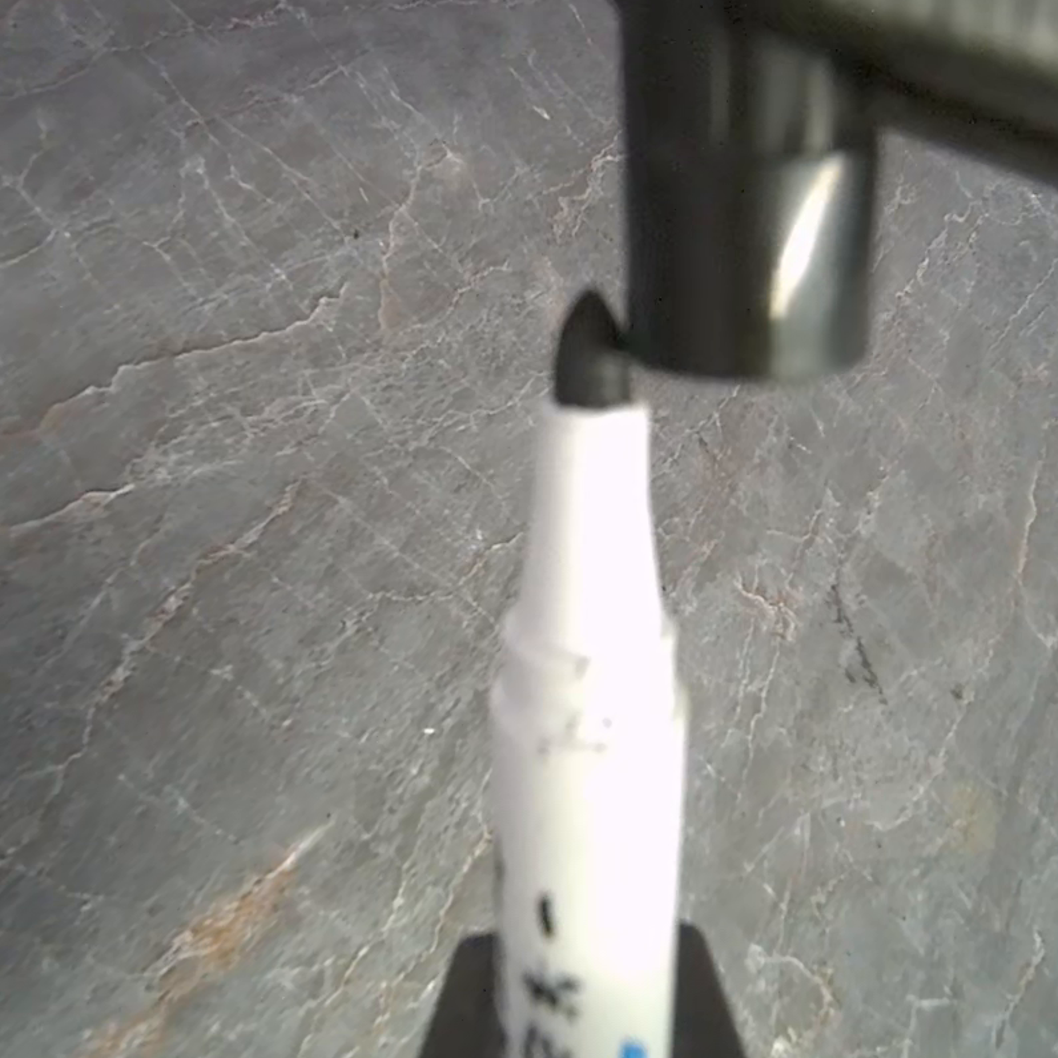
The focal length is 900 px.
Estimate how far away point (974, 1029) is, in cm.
24.1
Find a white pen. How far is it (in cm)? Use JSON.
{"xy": [583, 694], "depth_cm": 5.6}
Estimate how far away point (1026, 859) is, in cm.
26.8
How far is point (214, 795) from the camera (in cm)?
17.9
